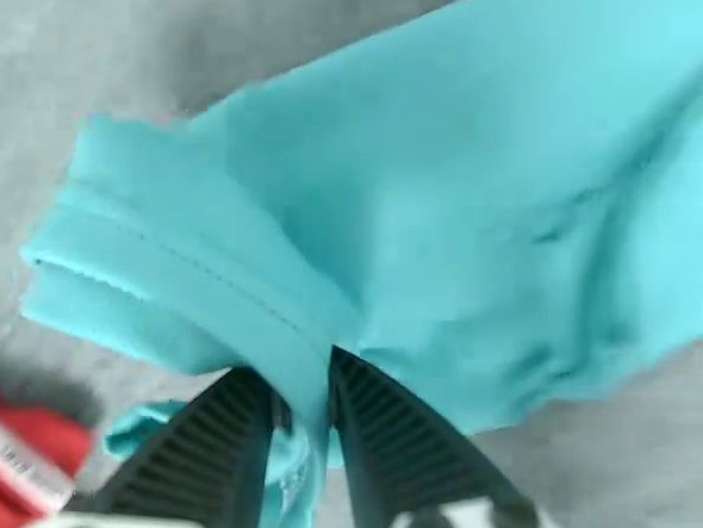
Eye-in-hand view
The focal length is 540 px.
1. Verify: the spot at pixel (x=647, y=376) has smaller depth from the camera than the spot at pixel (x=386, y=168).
No.
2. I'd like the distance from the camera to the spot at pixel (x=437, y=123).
15.1 centimetres.
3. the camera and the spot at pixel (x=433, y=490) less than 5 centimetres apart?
No.
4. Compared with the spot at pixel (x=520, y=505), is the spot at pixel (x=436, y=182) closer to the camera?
No.
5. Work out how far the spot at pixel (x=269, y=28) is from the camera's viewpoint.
17.1 centimetres.
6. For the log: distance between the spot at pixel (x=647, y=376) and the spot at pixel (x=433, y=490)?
15.8 centimetres.
